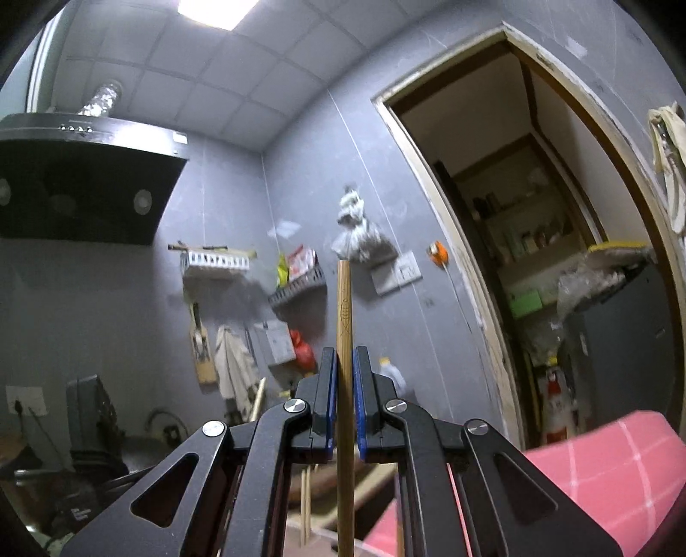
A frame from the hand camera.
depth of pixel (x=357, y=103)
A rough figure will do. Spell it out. ninety-nine centimetres
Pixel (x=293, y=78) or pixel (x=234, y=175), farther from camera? pixel (x=234, y=175)
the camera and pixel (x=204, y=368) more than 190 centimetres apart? no
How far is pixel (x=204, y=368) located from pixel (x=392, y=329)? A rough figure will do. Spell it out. sixty-six centimetres
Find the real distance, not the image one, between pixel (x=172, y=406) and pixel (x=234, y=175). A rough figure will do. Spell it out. one hundred fourteen centimetres
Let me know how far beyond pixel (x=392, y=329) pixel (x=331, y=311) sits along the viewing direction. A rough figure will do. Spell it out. eighteen centimetres
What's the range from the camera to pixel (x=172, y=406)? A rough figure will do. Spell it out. sixty-six centimetres
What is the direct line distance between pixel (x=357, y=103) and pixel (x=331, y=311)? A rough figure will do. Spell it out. ninety-four centimetres
